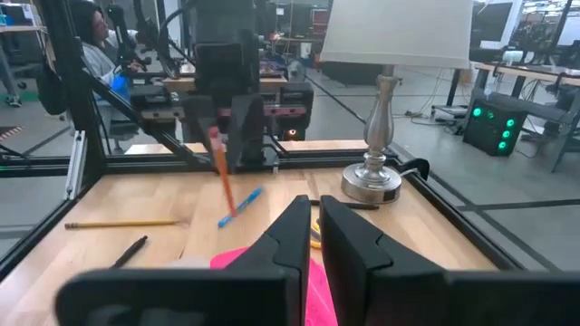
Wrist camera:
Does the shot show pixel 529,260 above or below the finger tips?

below

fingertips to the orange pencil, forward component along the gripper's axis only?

6.8in

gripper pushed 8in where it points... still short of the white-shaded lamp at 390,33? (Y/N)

Y

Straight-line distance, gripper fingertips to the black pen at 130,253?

17.2in

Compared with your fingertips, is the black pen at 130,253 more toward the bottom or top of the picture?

bottom

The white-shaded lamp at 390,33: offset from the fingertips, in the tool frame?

right: 5.7in, then up: 3.3in, then forward: 15.9in

